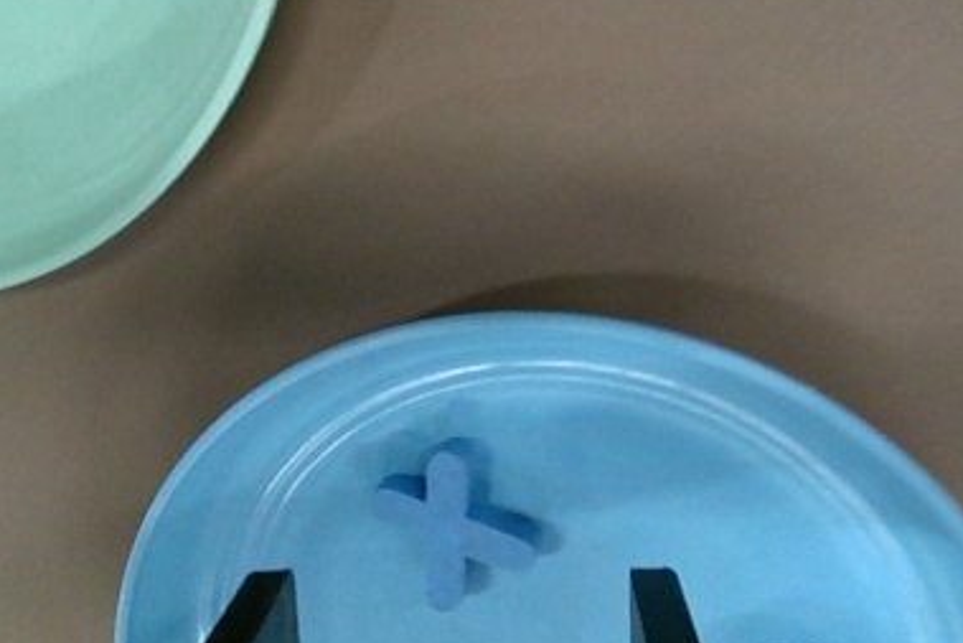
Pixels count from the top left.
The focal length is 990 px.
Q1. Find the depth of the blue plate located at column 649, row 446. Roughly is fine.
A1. 191 millimetres

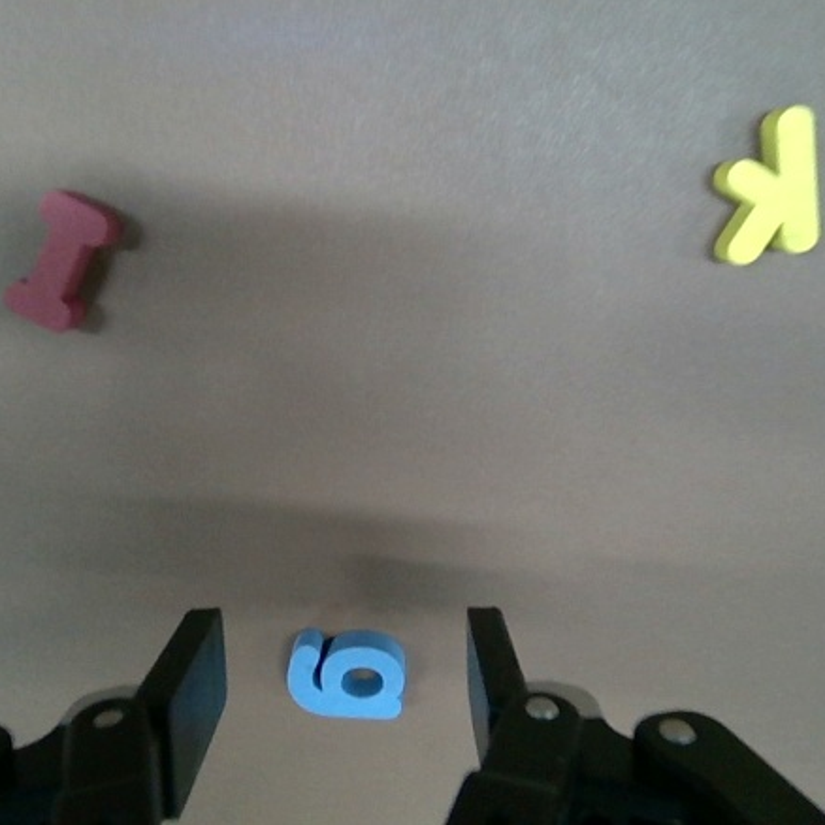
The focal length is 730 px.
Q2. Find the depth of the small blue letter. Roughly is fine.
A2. 204 millimetres

